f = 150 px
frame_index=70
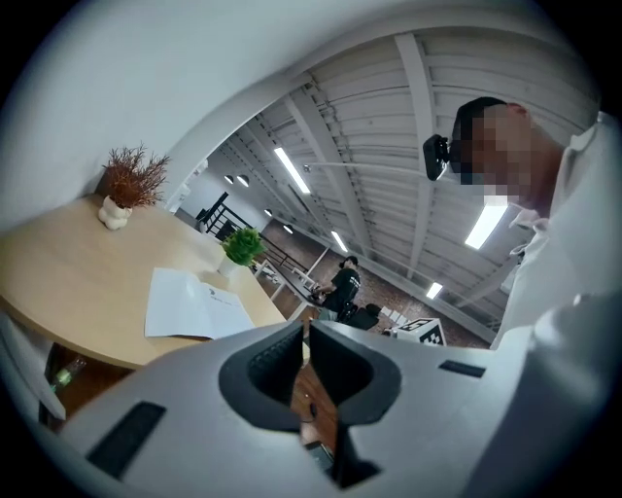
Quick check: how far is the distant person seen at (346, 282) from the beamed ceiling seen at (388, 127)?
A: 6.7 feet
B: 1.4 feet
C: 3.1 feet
A
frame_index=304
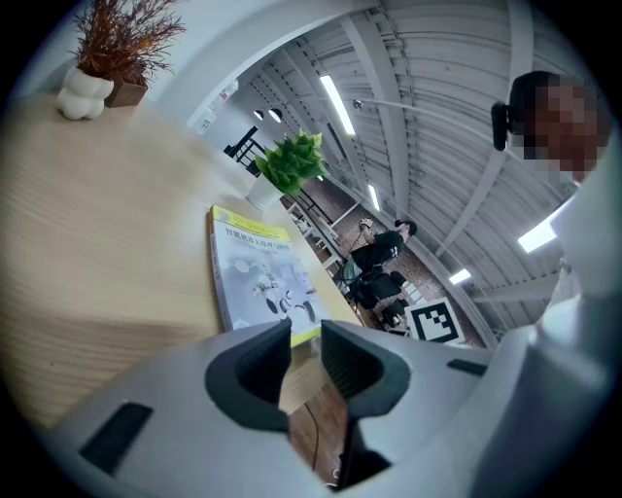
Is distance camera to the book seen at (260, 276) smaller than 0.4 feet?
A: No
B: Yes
A
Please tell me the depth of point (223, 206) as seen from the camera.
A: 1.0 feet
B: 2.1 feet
A
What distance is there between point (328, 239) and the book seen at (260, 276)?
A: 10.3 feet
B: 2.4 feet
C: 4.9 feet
C
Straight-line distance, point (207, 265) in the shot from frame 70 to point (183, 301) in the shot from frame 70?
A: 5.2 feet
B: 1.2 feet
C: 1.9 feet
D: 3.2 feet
B
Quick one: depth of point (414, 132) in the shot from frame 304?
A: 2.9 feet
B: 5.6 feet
B
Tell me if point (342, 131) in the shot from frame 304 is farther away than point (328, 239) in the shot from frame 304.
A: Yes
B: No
A
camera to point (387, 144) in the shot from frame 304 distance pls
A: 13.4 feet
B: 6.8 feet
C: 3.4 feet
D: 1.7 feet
B
